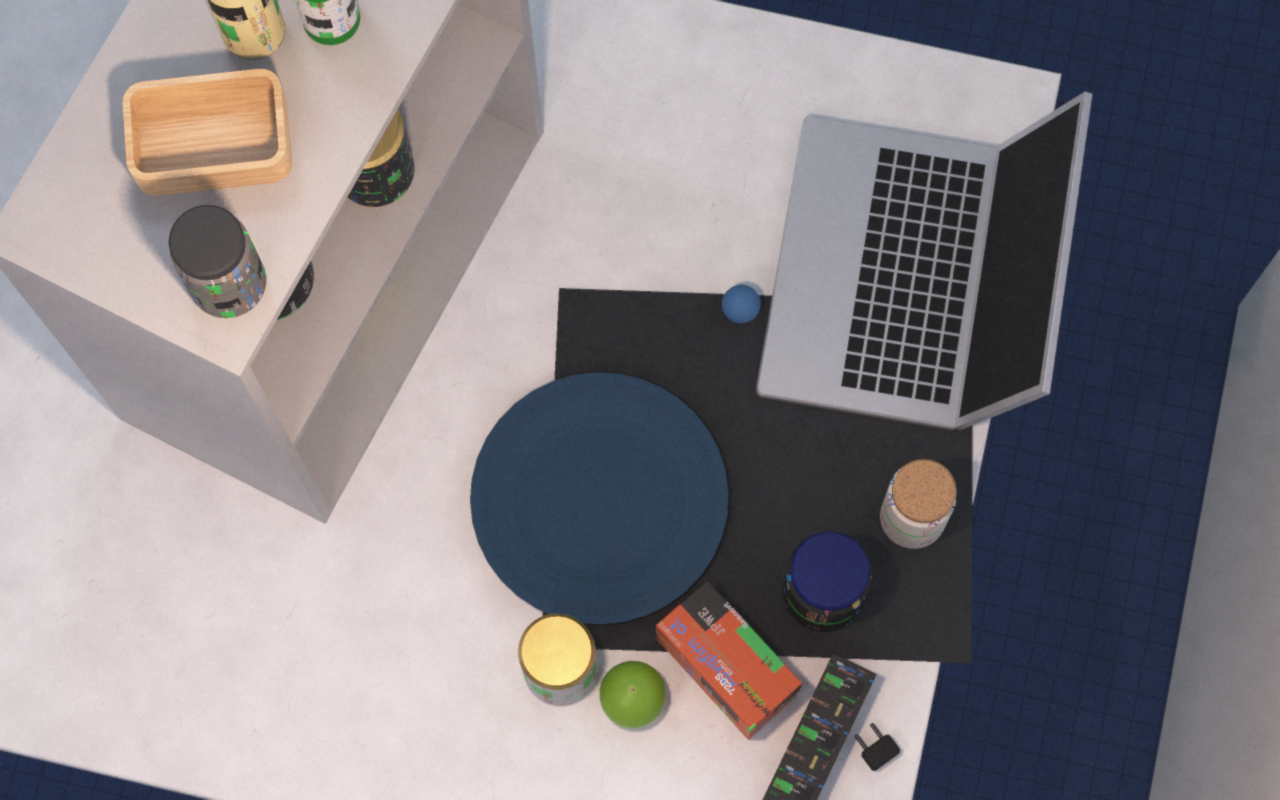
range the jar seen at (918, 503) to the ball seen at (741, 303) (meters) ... 0.29
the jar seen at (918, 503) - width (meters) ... 0.06
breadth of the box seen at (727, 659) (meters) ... 0.07
